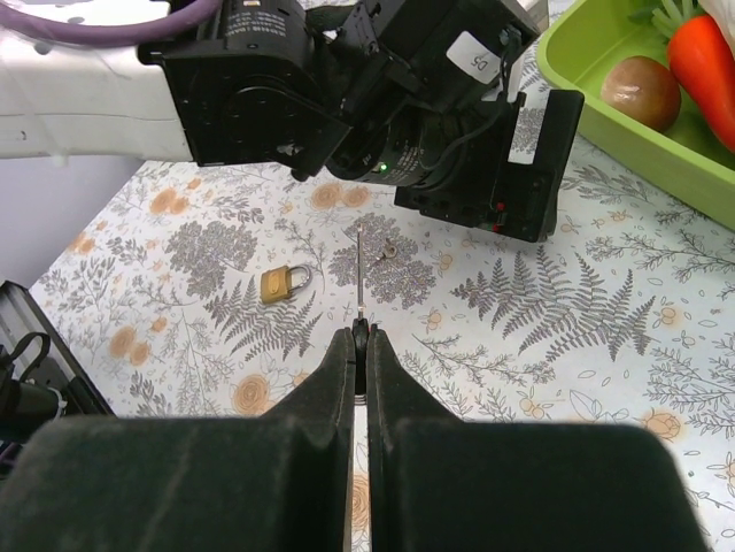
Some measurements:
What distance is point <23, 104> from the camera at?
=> 7.5 in
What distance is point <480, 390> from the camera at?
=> 14.1 in
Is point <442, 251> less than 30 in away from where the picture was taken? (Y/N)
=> Y
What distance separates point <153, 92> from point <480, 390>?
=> 11.7 in
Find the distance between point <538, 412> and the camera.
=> 13.1 in
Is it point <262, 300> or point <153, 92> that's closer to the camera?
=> point <153, 92>
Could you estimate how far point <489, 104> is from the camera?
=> 10.9 in
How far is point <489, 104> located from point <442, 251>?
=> 6.9 in
